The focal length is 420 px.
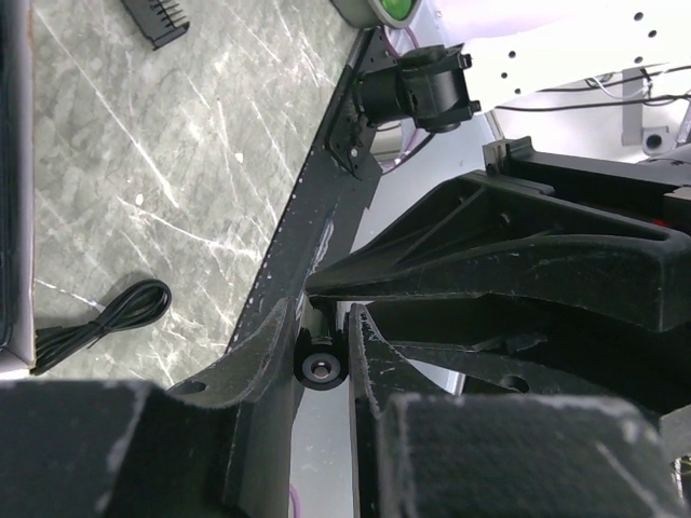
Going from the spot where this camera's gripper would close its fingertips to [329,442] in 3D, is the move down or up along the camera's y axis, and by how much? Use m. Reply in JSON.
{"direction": "down", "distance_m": 0.203}

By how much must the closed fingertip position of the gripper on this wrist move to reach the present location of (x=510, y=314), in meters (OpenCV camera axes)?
(0.067, 0.002, 0.007)

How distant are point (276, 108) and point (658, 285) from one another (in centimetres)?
40.3

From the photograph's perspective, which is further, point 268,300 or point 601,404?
point 268,300

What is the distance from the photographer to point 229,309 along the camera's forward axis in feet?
1.30

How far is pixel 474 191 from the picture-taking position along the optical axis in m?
0.16

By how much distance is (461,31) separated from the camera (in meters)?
0.73

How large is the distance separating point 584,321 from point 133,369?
315mm

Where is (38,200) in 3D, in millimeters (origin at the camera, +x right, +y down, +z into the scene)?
(-200, -40, 274)

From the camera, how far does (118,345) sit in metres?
0.32

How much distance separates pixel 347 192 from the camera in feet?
1.72

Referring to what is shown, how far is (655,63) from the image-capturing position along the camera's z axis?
37.2 centimetres

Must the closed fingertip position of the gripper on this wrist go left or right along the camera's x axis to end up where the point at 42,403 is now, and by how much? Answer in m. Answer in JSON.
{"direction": "left", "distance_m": 0.018}

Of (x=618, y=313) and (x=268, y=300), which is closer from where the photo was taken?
(x=618, y=313)

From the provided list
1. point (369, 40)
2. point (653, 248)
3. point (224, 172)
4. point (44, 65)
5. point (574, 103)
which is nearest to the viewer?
point (653, 248)

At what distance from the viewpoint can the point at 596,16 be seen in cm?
36.8

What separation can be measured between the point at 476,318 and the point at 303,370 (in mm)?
80

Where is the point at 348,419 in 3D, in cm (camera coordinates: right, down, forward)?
(0.0, 1.6, 4.2)

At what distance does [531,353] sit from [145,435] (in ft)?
0.43

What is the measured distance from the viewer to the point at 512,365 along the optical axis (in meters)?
0.14

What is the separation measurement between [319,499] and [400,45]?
61.5cm

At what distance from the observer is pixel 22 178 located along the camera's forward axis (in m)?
0.22

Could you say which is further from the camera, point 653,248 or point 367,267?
point 367,267

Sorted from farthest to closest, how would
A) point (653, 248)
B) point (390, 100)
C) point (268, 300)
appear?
point (390, 100), point (268, 300), point (653, 248)

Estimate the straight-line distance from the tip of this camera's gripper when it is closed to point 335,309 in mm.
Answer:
6

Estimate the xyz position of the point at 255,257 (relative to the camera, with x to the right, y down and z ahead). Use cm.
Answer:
(-8.8, -0.4, 41.9)

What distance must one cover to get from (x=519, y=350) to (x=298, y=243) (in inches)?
13.48
